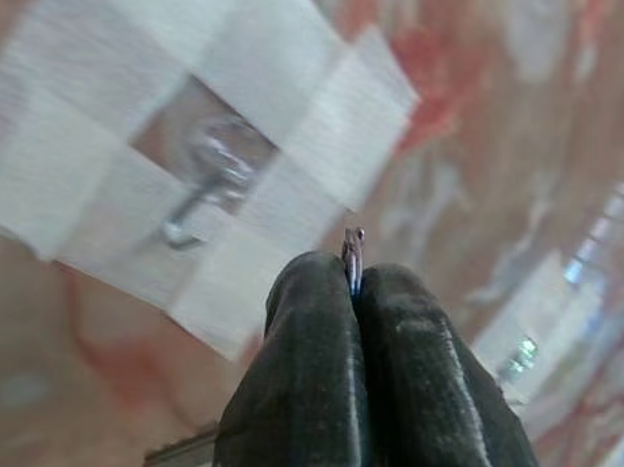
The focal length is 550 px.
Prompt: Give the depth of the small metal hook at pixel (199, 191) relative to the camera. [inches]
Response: 5.7 inches.

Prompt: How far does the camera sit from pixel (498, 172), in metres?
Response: 0.208 metres.

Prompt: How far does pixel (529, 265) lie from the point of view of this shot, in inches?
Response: 9.7 inches.

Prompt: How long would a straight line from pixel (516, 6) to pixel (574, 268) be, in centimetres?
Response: 14.1 centimetres.

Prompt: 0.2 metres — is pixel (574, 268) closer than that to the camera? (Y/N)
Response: N.

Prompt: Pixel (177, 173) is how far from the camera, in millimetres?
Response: 141 millimetres.

